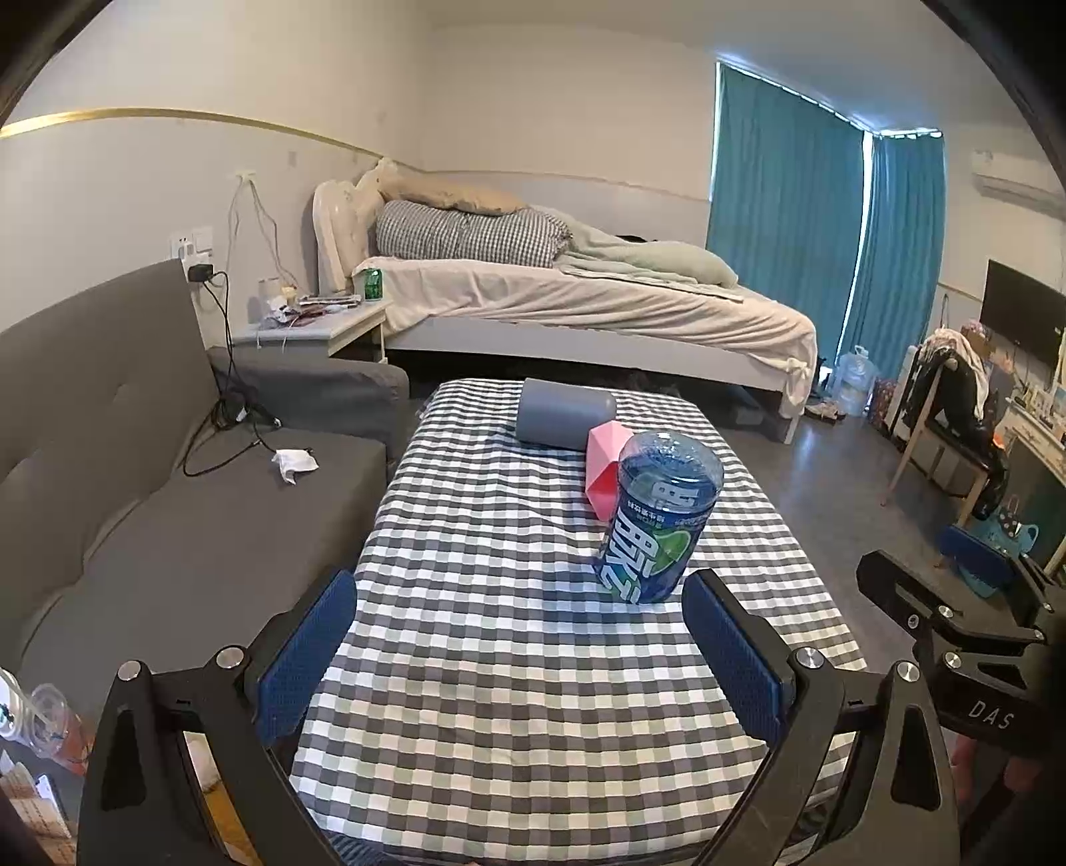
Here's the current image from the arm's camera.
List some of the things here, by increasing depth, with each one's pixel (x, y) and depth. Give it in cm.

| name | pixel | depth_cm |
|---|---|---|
| blue plastic bottle | [670, 483] | 23.2 |
| pink paper object | [605, 441] | 37.5 |
| gray cylinder | [551, 414] | 42.7 |
| white crumpled tissue | [289, 461] | 68.8 |
| green can | [373, 278] | 130.8 |
| white bed | [747, 338] | 141.2 |
| checkered pillow | [406, 229] | 153.1 |
| large water jug | [855, 375] | 199.8 |

